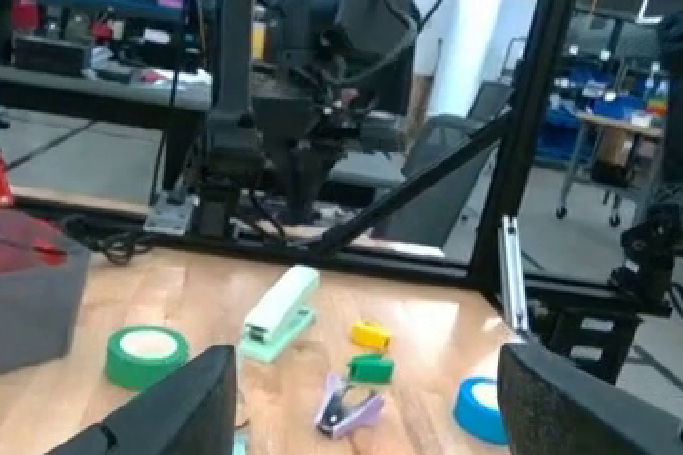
The camera depth at the green tape at (147, 349) is 0.47 m.
Relative to my fingers, the green tape at (147, 349) is on my left.
